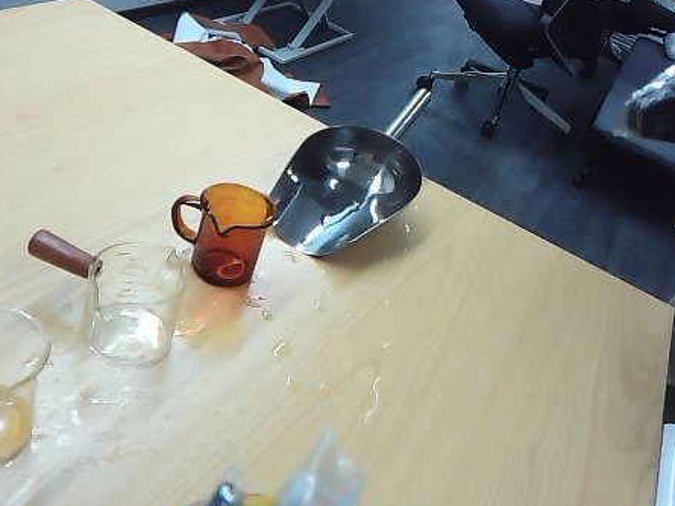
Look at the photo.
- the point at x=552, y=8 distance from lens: 280 cm
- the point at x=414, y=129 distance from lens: 259 cm
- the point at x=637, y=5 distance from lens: 279 cm
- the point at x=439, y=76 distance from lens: 304 cm
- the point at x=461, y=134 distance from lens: 267 cm
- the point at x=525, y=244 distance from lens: 72 cm
